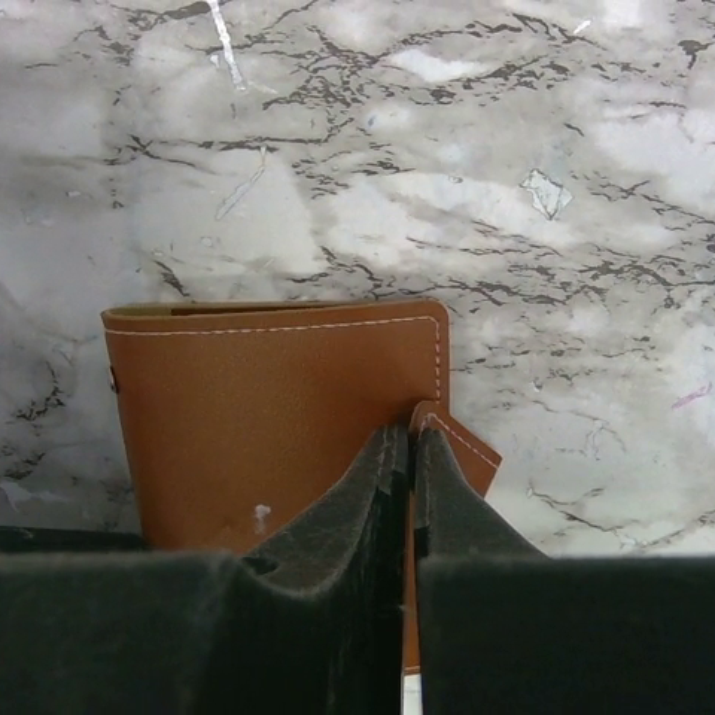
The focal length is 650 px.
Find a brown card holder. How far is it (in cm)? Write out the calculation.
Pixel: (259, 386)
Endpoints: (124, 440), (449, 382)
Size in the image = sqrt((449 - 124)^2 + (440 - 382)^2) = 330 px
True size: about 8.0 cm
Distance = focal length * true size / size in the image = 650 * 8.0 / 330 = 15.8 cm
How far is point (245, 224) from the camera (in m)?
0.150
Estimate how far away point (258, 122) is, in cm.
14.2
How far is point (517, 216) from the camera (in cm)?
15.0
